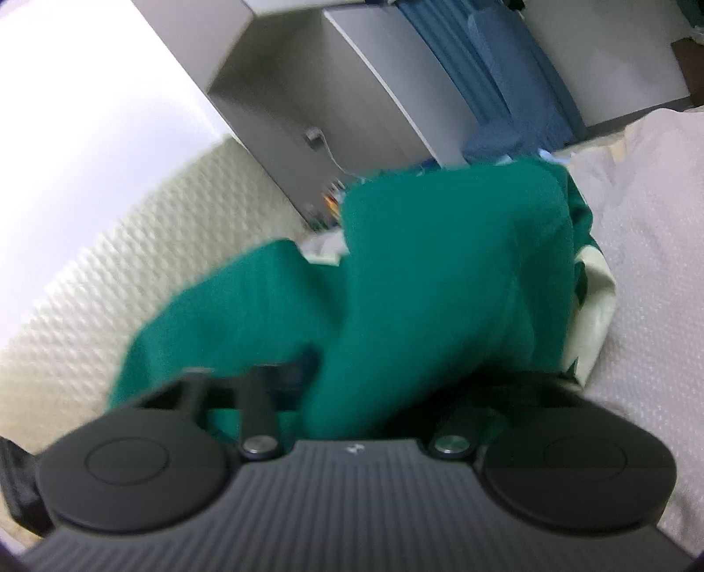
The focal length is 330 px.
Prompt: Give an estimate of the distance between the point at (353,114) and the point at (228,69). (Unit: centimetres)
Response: 56.3

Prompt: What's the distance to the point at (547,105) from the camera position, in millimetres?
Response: 1066

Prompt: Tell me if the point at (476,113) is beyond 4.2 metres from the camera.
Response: no

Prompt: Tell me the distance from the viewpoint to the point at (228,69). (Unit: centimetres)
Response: 101.6

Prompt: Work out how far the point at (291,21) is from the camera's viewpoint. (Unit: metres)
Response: 0.947

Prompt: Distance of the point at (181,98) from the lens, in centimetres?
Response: 105.2

